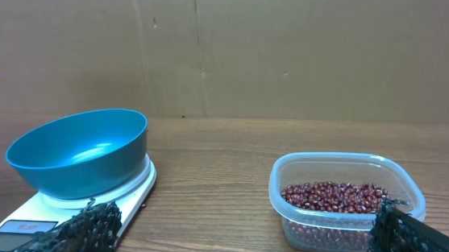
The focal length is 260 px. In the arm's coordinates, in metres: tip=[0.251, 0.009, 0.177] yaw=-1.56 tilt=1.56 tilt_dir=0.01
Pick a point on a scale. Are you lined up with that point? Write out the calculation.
Scale: at (27, 219)
Spot straight below the gripper: below the picture
Gap right in the picture ≈ -0.280 m
Gap up in the picture ≈ 0.168 m
Picture right, in the arm's axes = (cos(yaw), sin(yaw)) = (cos(-1.56), sin(-1.56)) = (0.011, -1.000)
Picture up, in the arm's axes = (-sin(yaw), cos(yaw)) = (1.000, 0.011)
Move = gap right × picture right + gap up × picture up = -0.280 × (0.011, -1.000) + 0.168 × (1.000, 0.011) = (0.165, 0.282) m
Target = tip + move = (0.251, 0.009) + (0.165, 0.282) = (0.416, 0.291) m
Distance to move = √(0.165² + 0.282²) = 0.327 m
Lined up (within 0.02 m)? 0.327 ≥ 0.02, so no
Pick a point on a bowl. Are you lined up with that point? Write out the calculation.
Bowl: at (78, 152)
Spot straight below the gripper: below the picture
Gap right in the picture ≈ -0.274 m
Gap up in the picture ≈ 0.278 m
Picture right, in the arm's axes = (cos(yaw), sin(yaw)) = (cos(-1.56), sin(-1.56)) = (0.011, -1.000)
Picture up, in the arm's axes = (-sin(yaw), cos(yaw)) = (1.000, 0.011)
Move = gap right × picture right + gap up × picture up = -0.274 × (0.011, -1.000) + 0.278 × (1.000, 0.011) = (0.275, 0.277) m
Target = tip + move = (0.251, 0.009) + (0.275, 0.277) = (0.526, 0.286) m
Distance to move = √(0.275² + 0.277²) = 0.390 m
Lined up (within 0.02 m)? 0.390 ≥ 0.02, so no
